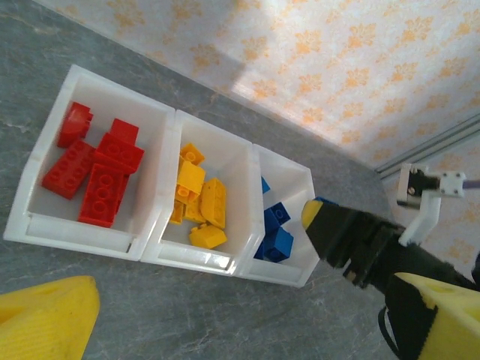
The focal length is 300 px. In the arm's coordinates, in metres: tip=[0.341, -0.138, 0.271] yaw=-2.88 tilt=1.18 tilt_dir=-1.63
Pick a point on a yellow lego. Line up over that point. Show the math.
Yellow lego: at (208, 236)
Where the gripper would land: (69, 351)
Gap right in the image: about 0.116 m
Gap up in the image: about 0.131 m
Image right, in the arm's axes = (cos(yaw), sin(yaw)) = (cos(-2.88), sin(-2.88)) = (-0.966, -0.259)
Image up, in the arm's axes = (-sin(yaw), cos(yaw)) = (0.259, -0.966)
Move = gap right * image right + gap up * image up = 0.116 * (-0.966, -0.259) + 0.131 * (0.259, -0.966) = (-0.078, -0.157) m
Goal = tip + move = (0.341, -0.138) + (-0.078, -0.157) = (0.263, -0.295) m
Distance to move = sqrt((-0.078)^2 + (-0.157)^2) = 0.175 m
Lined up already (within 0.02 m)? 0.175 >= 0.02, so no
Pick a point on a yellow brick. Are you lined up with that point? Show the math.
Yellow brick: at (189, 153)
Where the gripper would land: (69, 351)
Gap right in the image: about 0.069 m
Gap up in the image: about 0.232 m
Image right, in the arm's axes = (cos(yaw), sin(yaw)) = (cos(-2.88), sin(-2.88)) = (-0.966, -0.259)
Image up, in the arm's axes = (-sin(yaw), cos(yaw)) = (0.259, -0.966)
Move = gap right * image right + gap up * image up = 0.069 * (-0.966, -0.259) + 0.232 * (0.259, -0.966) = (-0.007, -0.242) m
Goal = tip + move = (0.341, -0.138) + (-0.007, -0.242) = (0.334, -0.380) m
Distance to move = sqrt((-0.007)^2 + (-0.242)^2) = 0.242 m
Lined up (within 0.02 m)? 0.242 >= 0.02, so no
